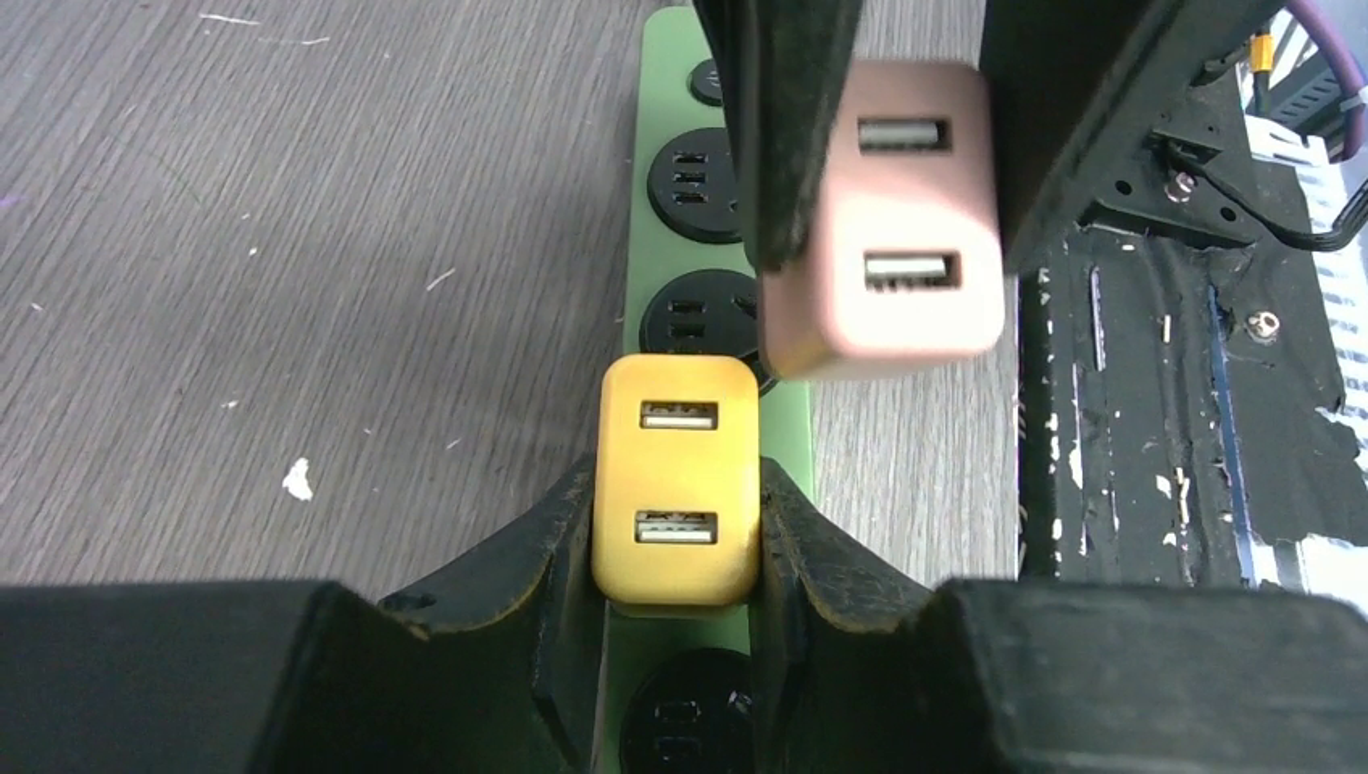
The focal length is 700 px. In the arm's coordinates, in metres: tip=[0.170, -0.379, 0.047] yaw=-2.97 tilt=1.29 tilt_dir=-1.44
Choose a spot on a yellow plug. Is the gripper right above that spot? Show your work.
Yellow plug: pixel (676, 482)
Spot straight below the gripper: (672, 475)
Gap right in the picture: about -0.003 m
Gap up in the picture: about -0.014 m
Picture right, in the arm's axes = (cos(yaw), sin(yaw)) = (cos(-2.97), sin(-2.97)) = (-0.985, -0.171)
Picture up, in the arm's axes = (-sin(yaw), cos(yaw)) = (0.171, -0.985)
Move = gap right * picture right + gap up * picture up = -0.003 * (-0.985, -0.171) + (-0.014) * (0.171, -0.985) = (0.001, 0.014) m
Goal = tip + move = (0.170, -0.379) + (0.001, 0.014) = (0.171, -0.365) m
Distance to move = sqrt(0.001^2 + 0.014^2) = 0.014 m
Lined up (within 0.02 m)? 0.014 < 0.02, so yes
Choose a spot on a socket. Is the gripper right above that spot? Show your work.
Socket: pixel (691, 178)
Spot straight below the gripper: (672, 475)
Gap right in the picture: about 0.005 m
Gap up in the picture: about 0.080 m
Picture right, in the arm's axes = (cos(yaw), sin(yaw)) = (cos(-2.97), sin(-2.97)) = (-0.985, -0.171)
Picture up, in the arm's axes = (-sin(yaw), cos(yaw)) = (0.171, -0.985)
Move = gap right * picture right + gap up * picture up = 0.005 * (-0.985, -0.171) + 0.080 * (0.171, -0.985) = (0.009, -0.080) m
Goal = tip + move = (0.170, -0.379) + (0.009, -0.080) = (0.179, -0.459) m
Distance to move = sqrt(0.009^2 + (-0.080)^2) = 0.081 m
Lined up (within 0.02 m)? 0.081 >= 0.02, so no
